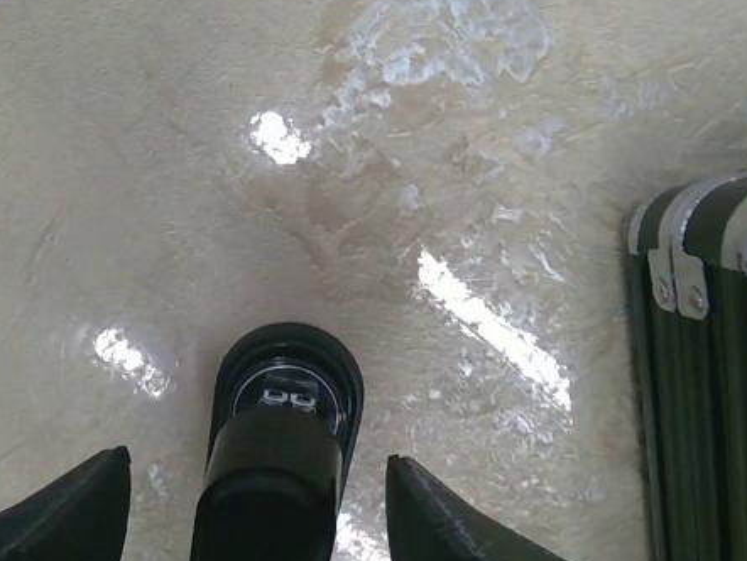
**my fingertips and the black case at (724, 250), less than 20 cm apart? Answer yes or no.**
Yes

